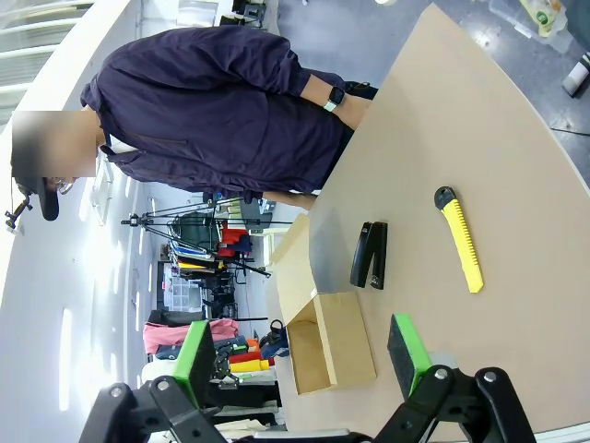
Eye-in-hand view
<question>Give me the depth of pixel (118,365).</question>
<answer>Pixel (118,365) sits about 4.69 meters away.</answer>
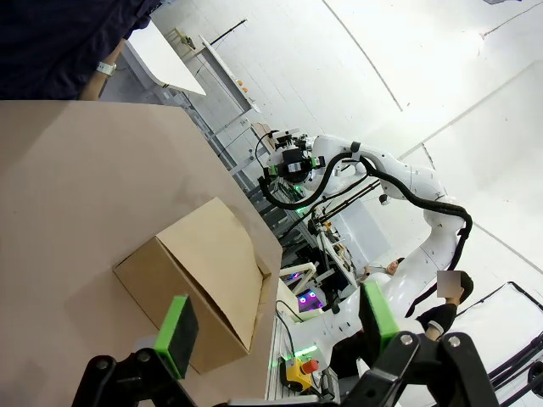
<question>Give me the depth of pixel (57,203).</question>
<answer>Pixel (57,203) sits about 0.31 meters away.</answer>
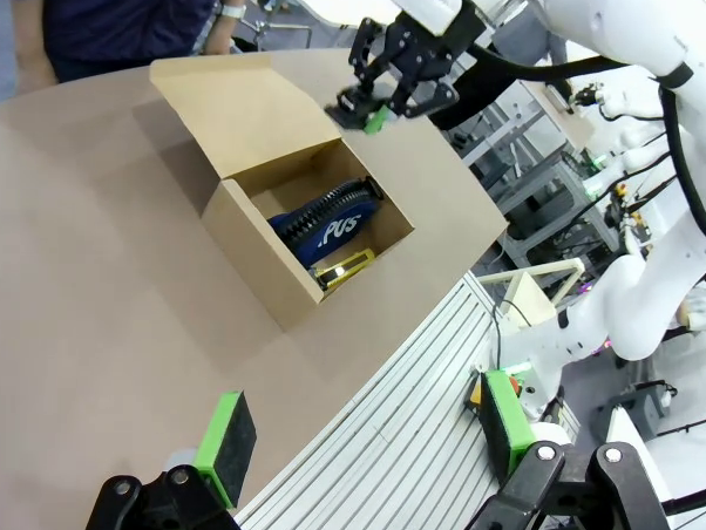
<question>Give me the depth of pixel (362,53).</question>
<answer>Pixel (362,53) sits about 0.43 meters away.</answer>
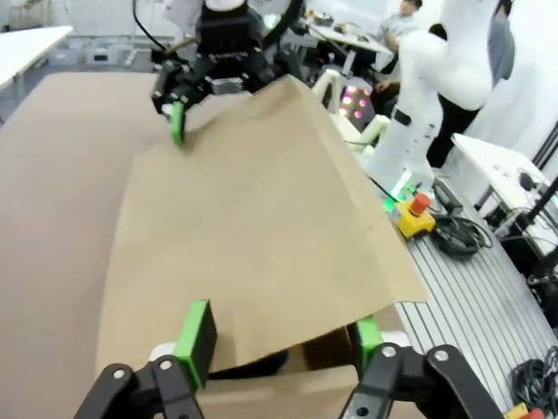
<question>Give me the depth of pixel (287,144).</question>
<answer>Pixel (287,144) sits about 0.22 meters away.</answer>
